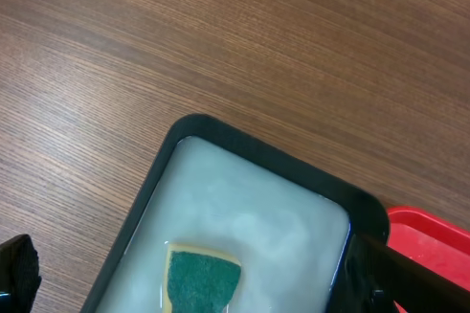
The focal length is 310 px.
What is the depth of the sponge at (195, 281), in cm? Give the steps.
Actual size ≈ 5.2 cm
Edge pixels: (165, 277), (236, 287)
Size in pixels = √((236 − 165)² + (287 − 277)²) = 72 px
Distance = focal length × actual size / size in pixels = 310 × 5.2 / 72 = 22.4 cm
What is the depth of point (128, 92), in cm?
28.6
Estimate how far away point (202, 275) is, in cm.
22.3
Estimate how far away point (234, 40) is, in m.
0.311
